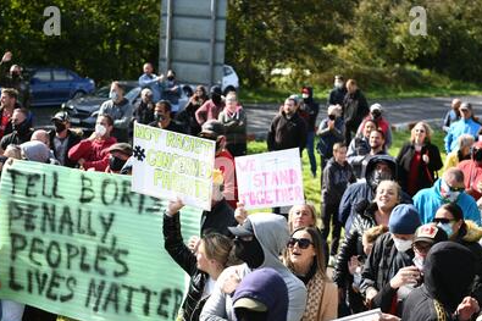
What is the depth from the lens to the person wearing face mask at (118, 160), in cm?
984.4
